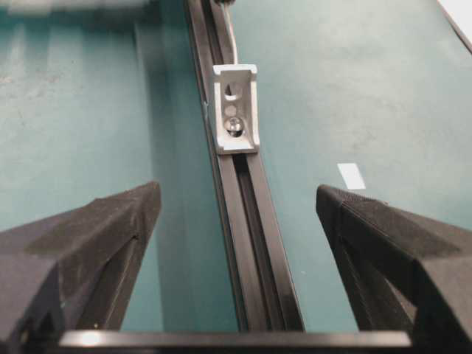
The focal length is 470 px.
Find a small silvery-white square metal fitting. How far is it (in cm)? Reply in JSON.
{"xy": [233, 110], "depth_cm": 21.0}
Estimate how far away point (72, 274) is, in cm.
9.4
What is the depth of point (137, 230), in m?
0.14
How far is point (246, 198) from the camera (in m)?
0.19
